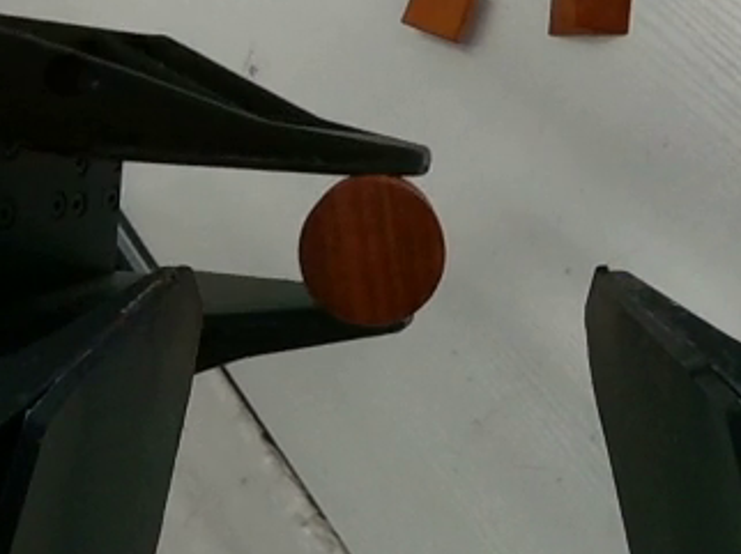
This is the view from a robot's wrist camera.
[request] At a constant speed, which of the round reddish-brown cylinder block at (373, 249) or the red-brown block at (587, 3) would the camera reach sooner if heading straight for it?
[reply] the round reddish-brown cylinder block
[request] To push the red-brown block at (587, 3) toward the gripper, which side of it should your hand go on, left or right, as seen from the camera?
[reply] right
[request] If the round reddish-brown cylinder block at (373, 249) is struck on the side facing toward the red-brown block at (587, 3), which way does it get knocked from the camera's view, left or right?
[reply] left
